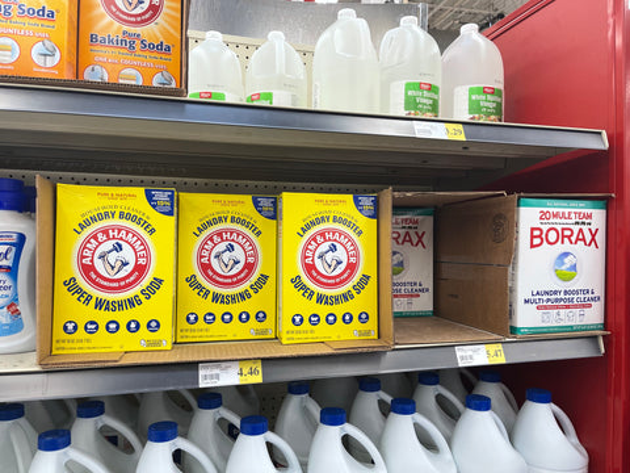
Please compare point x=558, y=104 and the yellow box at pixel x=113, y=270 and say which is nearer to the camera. It looks like the yellow box at pixel x=113, y=270 is nearer.
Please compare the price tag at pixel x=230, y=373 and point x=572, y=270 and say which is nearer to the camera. It looks like the price tag at pixel x=230, y=373 is nearer.
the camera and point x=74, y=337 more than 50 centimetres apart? yes
